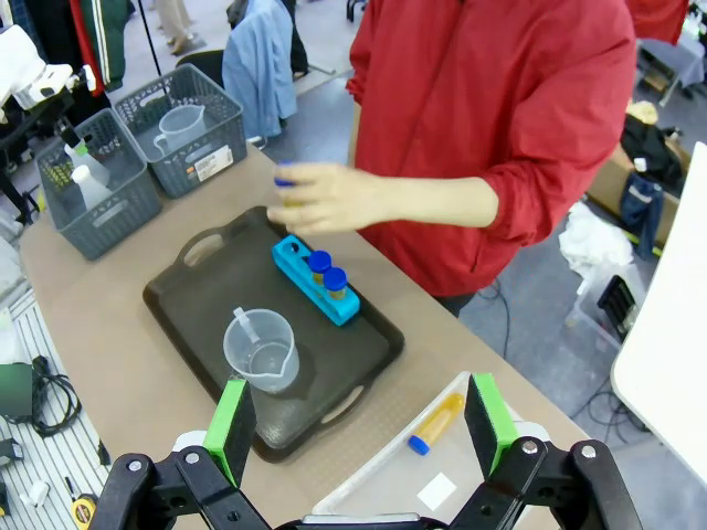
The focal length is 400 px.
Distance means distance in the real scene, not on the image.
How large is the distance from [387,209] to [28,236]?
2.874 feet

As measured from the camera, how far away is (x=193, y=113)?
0.77 m

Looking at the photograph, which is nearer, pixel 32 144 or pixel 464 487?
pixel 464 487

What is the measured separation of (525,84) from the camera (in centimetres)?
43.9

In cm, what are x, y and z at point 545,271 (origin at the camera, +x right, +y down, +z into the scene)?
(89.9, -0.6, 174.3)

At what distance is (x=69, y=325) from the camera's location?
638 mm

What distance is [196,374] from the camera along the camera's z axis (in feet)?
1.89

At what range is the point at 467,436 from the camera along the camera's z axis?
559 millimetres

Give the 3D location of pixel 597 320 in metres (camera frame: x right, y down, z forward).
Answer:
(1.059, 0.211, 1.519)

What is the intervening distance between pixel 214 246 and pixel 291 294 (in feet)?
0.60

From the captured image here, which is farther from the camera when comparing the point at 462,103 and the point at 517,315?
the point at 517,315

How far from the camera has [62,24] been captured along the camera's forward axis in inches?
42.19

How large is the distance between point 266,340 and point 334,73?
2.42 meters

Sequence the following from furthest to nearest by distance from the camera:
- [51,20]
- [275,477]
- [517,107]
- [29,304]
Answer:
[51,20] > [29,304] > [275,477] > [517,107]

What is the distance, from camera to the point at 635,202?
1680 millimetres

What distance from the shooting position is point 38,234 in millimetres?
745

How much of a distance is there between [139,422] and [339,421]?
33.2cm

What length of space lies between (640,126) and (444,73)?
1.94 m

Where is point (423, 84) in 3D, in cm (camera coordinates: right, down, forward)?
(9.8, -26.5, 51.8)

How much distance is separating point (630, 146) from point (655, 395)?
5.400 ft

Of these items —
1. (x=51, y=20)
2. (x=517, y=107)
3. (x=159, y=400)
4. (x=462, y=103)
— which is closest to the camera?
(x=517, y=107)

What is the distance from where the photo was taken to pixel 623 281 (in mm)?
1396

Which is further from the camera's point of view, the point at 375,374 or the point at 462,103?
the point at 375,374
